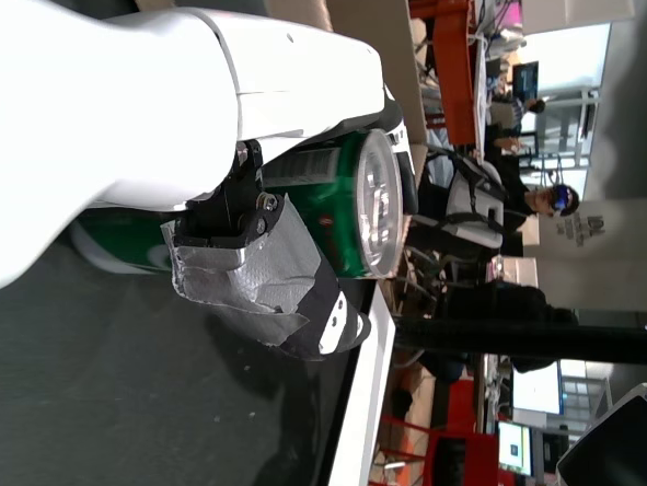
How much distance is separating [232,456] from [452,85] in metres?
1.180

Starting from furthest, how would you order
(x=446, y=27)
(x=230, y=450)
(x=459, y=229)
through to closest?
(x=459, y=229) > (x=446, y=27) > (x=230, y=450)

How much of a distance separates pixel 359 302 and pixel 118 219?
0.391 metres

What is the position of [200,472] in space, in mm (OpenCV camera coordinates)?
(-76, 142, 267)

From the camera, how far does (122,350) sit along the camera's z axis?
215mm

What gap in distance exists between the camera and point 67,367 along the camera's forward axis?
0.189 m

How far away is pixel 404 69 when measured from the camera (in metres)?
0.419

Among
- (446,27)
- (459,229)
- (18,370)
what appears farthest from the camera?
(459,229)

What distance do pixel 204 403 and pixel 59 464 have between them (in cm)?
9.4

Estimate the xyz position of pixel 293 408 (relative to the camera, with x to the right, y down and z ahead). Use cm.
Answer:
(-2.6, 14.5, 37.9)

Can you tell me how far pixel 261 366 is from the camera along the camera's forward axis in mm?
330

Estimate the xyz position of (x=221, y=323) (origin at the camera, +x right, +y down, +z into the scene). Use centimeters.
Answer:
(-6.7, 5.3, 28.7)

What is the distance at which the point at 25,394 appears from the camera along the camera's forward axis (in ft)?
0.566

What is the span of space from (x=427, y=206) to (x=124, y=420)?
183.3cm

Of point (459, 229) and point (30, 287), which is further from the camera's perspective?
point (459, 229)

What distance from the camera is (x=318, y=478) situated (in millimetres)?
422

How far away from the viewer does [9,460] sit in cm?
16.7

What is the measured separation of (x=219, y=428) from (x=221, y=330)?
0.065 m

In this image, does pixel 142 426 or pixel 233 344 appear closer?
pixel 142 426

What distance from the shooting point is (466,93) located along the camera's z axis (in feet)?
4.013

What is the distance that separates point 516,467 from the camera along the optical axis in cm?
278.1

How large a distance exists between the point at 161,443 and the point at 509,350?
21.03 inches

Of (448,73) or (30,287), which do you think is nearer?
(30,287)
